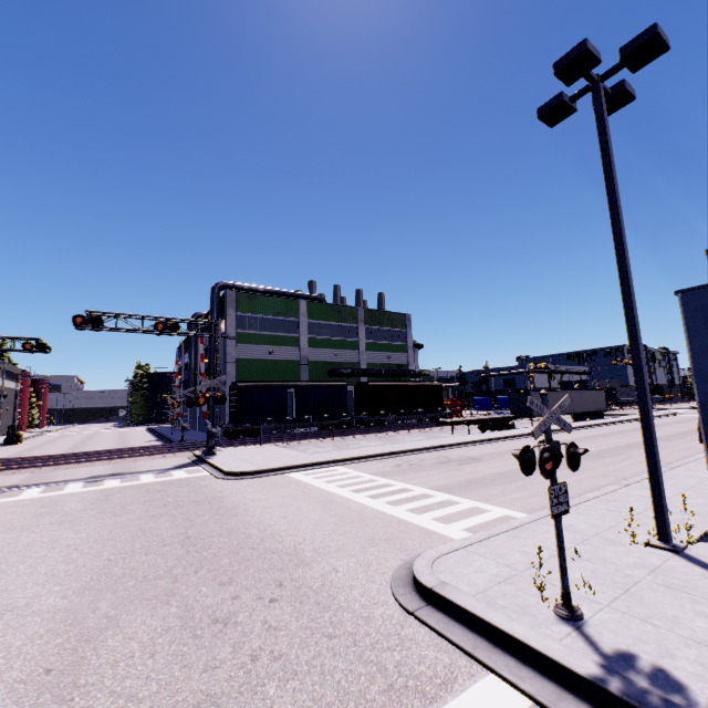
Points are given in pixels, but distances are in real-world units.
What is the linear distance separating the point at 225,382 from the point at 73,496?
21.5 meters

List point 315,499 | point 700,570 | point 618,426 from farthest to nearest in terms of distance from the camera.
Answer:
point 618,426
point 315,499
point 700,570

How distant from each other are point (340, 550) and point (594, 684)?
508cm

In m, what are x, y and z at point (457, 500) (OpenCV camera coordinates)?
(3.28, 4.64, 11.21)

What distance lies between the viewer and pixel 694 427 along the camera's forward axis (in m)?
30.0

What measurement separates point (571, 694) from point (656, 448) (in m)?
5.10

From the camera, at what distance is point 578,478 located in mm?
13516

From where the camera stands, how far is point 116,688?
162 inches

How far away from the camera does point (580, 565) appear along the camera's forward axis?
607cm

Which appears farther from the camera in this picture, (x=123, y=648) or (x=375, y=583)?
(x=375, y=583)

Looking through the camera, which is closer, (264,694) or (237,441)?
(264,694)

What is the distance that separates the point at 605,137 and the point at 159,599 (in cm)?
1269

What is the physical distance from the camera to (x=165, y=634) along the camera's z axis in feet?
16.7

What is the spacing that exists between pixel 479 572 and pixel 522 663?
1818 millimetres

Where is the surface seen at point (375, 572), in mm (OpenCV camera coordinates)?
(408, 4127, 6688)

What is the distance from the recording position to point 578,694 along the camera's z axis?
371 cm

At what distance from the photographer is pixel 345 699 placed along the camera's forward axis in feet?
12.6

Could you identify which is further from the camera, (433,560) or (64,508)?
(64,508)

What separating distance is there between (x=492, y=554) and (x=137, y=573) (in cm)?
694

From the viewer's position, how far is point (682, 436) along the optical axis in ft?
80.7

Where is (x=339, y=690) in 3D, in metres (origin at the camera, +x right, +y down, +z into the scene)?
(-0.17, 3.77, 3.96)

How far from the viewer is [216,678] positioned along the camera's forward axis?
4215mm

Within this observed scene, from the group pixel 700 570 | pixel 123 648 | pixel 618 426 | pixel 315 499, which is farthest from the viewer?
pixel 618 426
